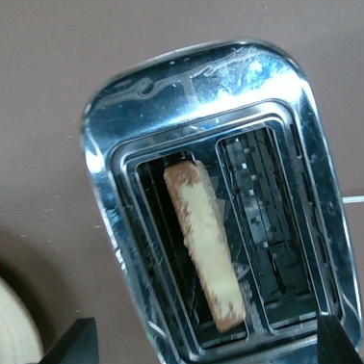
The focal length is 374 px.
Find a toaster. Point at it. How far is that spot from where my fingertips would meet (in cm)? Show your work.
Where the fingertips would meet: pixel (207, 323), depth ≈ 16.4 cm
Toaster: pixel (211, 89), depth ≈ 22.6 cm
Forward = object depth - fingertip depth = 22.6 - 16.4 = 6.2 cm
Right of the fingertips ≈ -0.2 cm
Down from the fingertips ≈ -11.9 cm
Distance = √(forward² + right² + down²) = √(6.2² + (-0.2)² + (-11.9)²) = 13.4 cm
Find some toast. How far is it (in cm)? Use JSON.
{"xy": [217, 268], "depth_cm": 21.8}
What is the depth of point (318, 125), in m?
0.235
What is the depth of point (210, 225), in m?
0.216
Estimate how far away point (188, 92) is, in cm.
22.6
